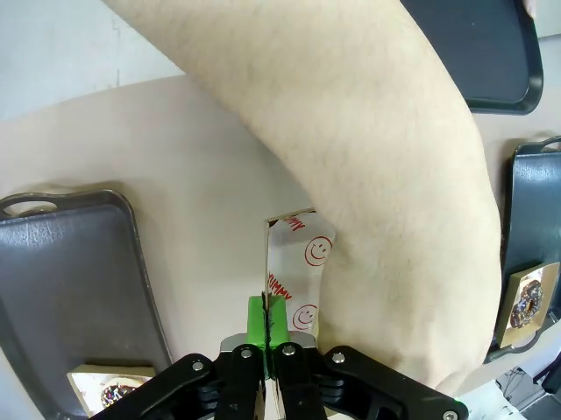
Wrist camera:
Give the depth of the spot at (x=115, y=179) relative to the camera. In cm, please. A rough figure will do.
Approx. 31 cm.
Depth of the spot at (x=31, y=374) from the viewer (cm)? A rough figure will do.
Approx. 35 cm.
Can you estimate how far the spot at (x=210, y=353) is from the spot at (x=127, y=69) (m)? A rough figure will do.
Approx. 0.35 m.
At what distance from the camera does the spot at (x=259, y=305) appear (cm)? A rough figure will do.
Approx. 13 cm.
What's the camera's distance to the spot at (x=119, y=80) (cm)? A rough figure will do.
Approx. 29 cm.
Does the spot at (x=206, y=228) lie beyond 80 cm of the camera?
No.
